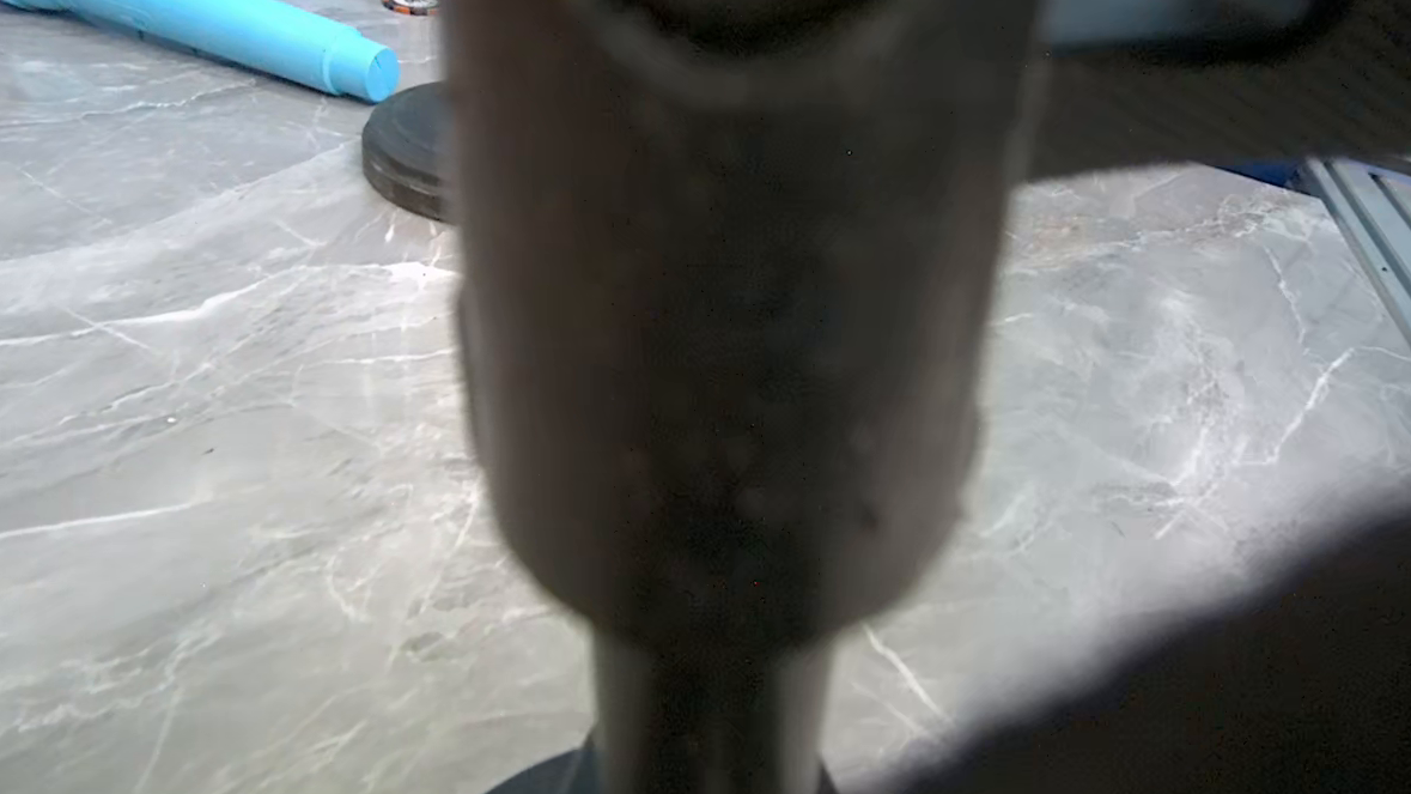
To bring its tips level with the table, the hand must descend 69 mm.
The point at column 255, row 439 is 0 mm above the table.
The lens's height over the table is 162 mm.
